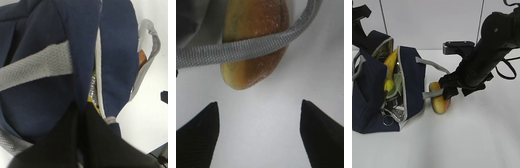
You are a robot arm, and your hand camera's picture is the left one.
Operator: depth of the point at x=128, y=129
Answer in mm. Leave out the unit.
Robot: 390
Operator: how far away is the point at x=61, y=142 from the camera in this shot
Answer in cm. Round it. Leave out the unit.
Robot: 7
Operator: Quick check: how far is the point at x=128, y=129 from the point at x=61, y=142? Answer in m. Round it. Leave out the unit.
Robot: 0.35
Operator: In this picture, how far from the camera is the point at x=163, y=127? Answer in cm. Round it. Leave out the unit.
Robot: 43
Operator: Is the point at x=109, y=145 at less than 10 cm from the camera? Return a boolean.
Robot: True
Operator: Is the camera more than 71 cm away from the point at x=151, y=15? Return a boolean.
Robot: False
